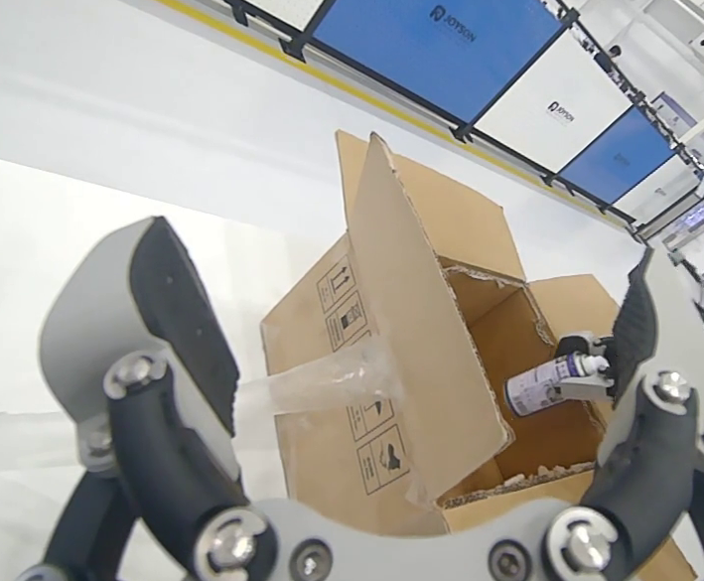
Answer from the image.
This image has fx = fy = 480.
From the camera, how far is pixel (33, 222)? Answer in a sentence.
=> It's roughly 44 cm from the lens.
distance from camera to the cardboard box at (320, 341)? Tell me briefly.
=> 42 cm.
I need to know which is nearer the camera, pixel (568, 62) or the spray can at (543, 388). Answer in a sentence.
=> Pretty sure it's the spray can at (543, 388).
